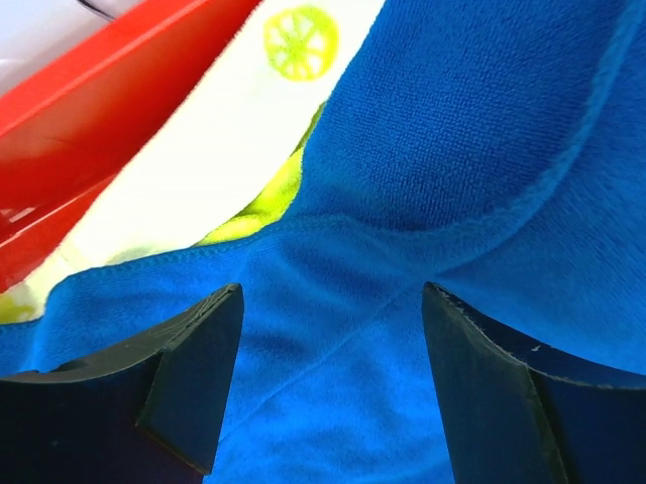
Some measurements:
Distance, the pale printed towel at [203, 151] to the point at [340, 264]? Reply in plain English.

Approximately 79 millimeters.

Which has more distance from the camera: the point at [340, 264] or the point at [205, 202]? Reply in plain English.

Farther: the point at [205, 202]

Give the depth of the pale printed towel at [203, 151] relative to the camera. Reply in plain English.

Its depth is about 172 millimeters.

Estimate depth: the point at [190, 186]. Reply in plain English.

Roughly 180 millimeters from the viewpoint.

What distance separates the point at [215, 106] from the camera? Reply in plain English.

The depth is 164 millimeters.

